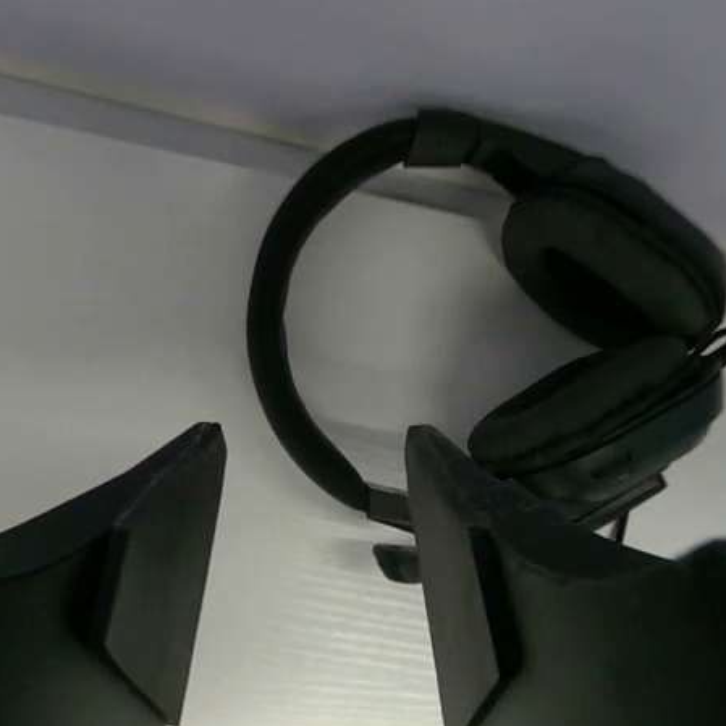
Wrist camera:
**How far is the headphones at 615,269 displaced sideways from the gripper fingers (m)?**
0.104 m to the right

